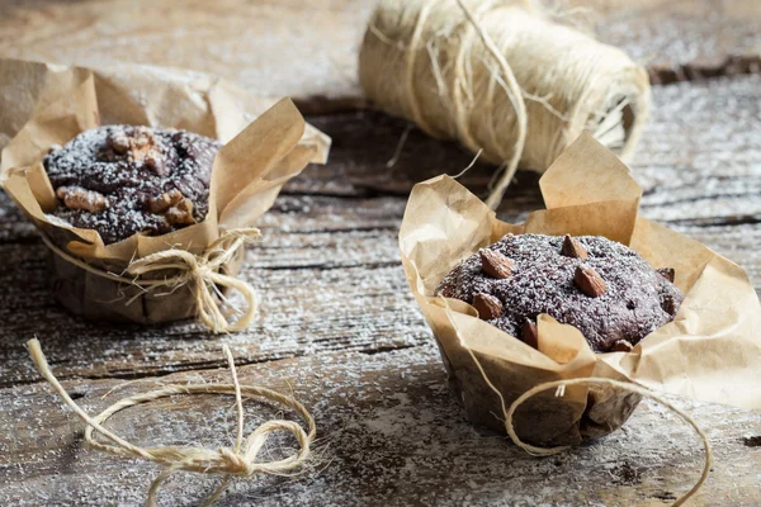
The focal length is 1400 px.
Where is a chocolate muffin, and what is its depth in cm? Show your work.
Pixel: (566, 288)
Opposite edges: (447, 275), (680, 301)
Size in pixels = sqrt((680 - 447)^2 + (301 - 275)^2) = 234 px
Physical size: about 7.2 cm
Distance = focal length * physical size / size in pixels = 1400 * 7.2 / 234 = 43.1 cm
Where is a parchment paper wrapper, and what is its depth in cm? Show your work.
Pixel: (565, 352)
Opposite edges: (400, 246), (760, 363)
Size in pixels = sqrt((760 - 400)^2 + (363 - 246)^2) = 379 px
Physical size: about 11.5 cm
Distance = focal length * physical size / size in pixels = 1400 * 11.5 / 379 = 42.5 cm
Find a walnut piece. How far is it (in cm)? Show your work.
Pixel: (81, 199)
Opposite edges: (56, 192), (107, 205)
Size in pixels = sqrt((107 - 56)^2 + (205 - 192)^2) = 53 px
Physical size: about 1.8 cm
Distance = focal length * physical size / size in pixels = 1400 * 1.8 / 53 = 47.5 cm
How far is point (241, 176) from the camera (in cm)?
49.2
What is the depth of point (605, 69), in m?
0.550
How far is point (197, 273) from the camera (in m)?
0.473
